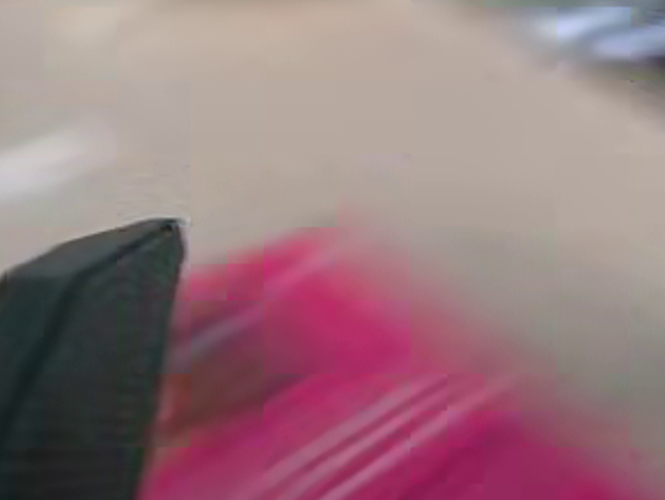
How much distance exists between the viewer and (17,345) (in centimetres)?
7.0

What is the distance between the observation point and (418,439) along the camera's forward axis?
0.933 feet

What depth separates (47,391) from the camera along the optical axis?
6.9 centimetres

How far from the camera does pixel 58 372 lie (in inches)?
2.77

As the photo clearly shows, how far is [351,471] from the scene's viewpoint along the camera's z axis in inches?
10.46

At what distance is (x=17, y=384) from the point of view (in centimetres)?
6.6
